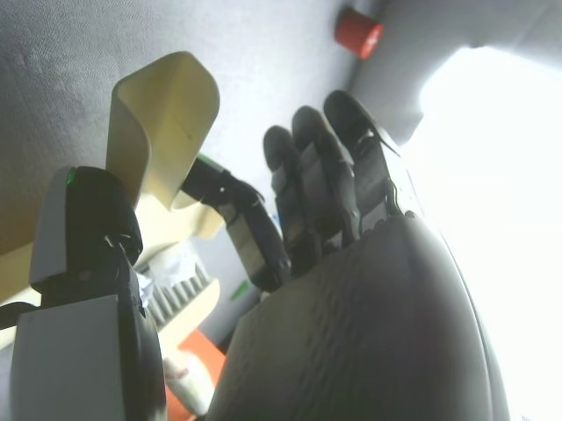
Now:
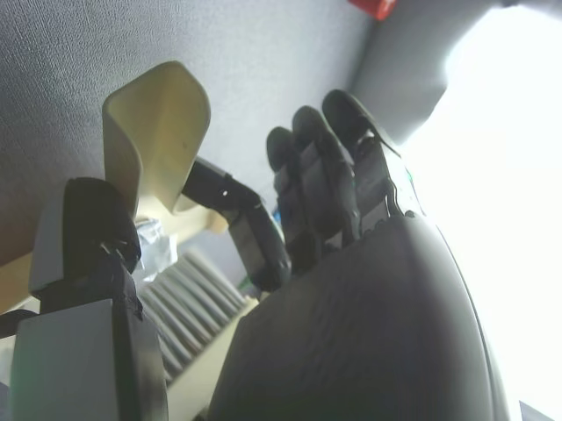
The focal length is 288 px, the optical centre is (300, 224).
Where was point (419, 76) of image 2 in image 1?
[399, 105]
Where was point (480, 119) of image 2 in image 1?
[454, 143]
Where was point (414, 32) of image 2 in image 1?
[394, 66]
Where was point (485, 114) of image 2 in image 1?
[458, 139]
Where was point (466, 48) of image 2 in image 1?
[439, 82]
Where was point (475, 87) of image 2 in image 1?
[448, 115]
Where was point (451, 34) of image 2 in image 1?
[426, 69]
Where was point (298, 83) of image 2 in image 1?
[290, 112]
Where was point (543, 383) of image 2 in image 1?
[526, 390]
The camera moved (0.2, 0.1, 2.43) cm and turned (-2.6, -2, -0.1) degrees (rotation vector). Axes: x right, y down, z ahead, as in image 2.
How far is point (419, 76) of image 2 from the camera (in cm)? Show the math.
Match in image 1: (399, 105)
Lens distortion: small
Without the rotation = (399, 105) rotated by (2.6, 2, 0.1) degrees = (413, 88)
Shift in y = 88 - 76 = 12 px
Pixels from centre = 88 - 224 = -136 px
Depth = (focal length * move down - pixels from centre * move ahead) / shift = (288 * 0.1 - (-136) * 2.43) / 12 = (28.8 - (-330.48)) / 12 = 359.28 / 12 = 29.9 cm
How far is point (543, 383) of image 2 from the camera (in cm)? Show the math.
Match in image 1: (526, 390)
Lens distortion: too large to triangulate
Depth: about 60.5 cm
